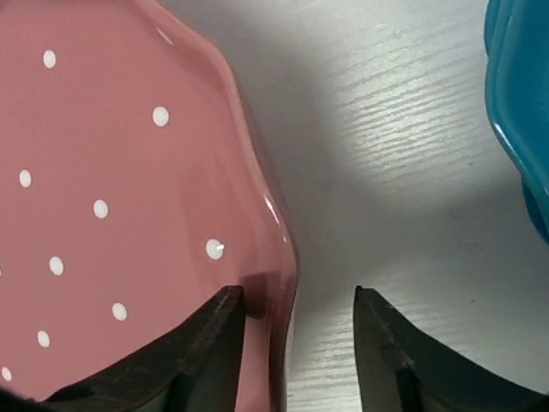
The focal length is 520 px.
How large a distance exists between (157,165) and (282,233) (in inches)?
1.93

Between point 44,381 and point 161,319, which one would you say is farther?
point 44,381

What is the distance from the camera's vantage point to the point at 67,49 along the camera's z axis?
0.551ft

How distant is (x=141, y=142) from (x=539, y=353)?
14.1 cm

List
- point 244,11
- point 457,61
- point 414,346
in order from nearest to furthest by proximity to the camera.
point 414,346, point 457,61, point 244,11

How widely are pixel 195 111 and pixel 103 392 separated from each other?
9.5 centimetres

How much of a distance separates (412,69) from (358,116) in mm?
22

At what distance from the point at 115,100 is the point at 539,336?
15.2 cm

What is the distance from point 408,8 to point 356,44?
1.9 cm

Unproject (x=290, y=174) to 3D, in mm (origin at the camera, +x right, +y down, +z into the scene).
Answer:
(6, -11, 180)

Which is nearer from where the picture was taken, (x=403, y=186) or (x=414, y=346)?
(x=414, y=346)

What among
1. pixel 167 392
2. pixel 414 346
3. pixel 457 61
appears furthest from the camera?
pixel 457 61

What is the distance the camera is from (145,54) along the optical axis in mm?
156

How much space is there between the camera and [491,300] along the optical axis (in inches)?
6.35

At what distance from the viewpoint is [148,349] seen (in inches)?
3.81

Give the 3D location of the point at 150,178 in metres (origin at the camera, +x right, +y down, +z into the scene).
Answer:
(-0.038, -0.008, 0.163)

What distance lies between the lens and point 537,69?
0.11 m

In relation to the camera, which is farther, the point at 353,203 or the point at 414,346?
the point at 353,203

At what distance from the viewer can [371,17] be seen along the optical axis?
16.1cm

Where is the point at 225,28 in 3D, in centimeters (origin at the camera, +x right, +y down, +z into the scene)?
(-1.6, -6.0, 18.0)

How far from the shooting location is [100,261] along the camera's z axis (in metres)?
0.18

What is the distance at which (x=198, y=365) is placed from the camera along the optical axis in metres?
0.09

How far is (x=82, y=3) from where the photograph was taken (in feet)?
0.53
